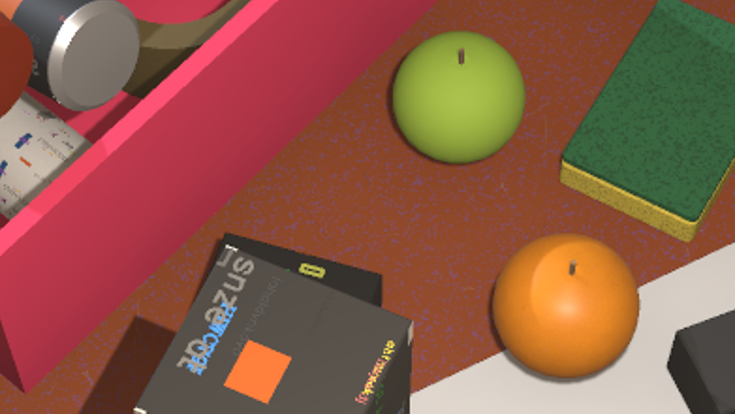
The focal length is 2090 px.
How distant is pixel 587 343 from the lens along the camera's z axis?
93.0cm

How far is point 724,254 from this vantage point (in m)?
1.01

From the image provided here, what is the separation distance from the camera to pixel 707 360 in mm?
936

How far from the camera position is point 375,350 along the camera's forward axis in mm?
735

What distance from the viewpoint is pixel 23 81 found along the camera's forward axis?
926 mm

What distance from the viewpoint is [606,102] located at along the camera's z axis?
1.02 meters

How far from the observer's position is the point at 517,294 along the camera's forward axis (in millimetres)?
937

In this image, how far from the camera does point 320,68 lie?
1018 millimetres
